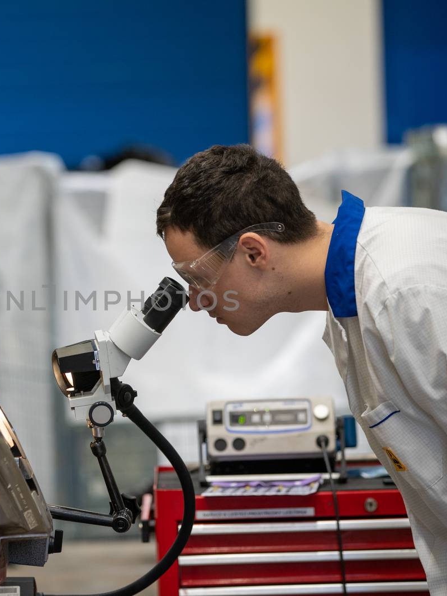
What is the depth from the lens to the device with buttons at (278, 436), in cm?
546.4
